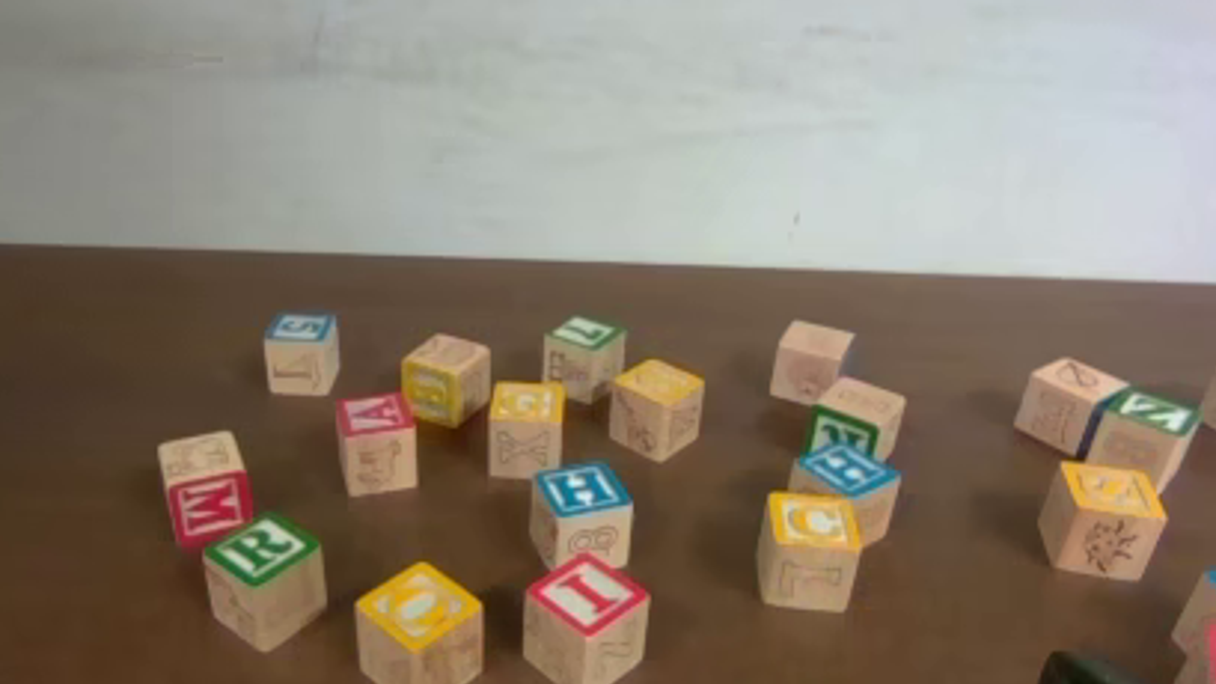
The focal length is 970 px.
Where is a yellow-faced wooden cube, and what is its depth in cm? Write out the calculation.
Pixel: (420, 614)
Edges: (374, 590), (466, 682)
Apparent size = √((466 - 374)² + (682 - 590)²) = 130 px
Actual size ≈ 4.3 cm
Depth = focal length × actual size / apparent size = 970 × 4.3 / 130 = 32.1 cm
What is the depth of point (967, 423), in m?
0.46
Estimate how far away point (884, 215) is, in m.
0.60
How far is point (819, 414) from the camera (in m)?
0.42
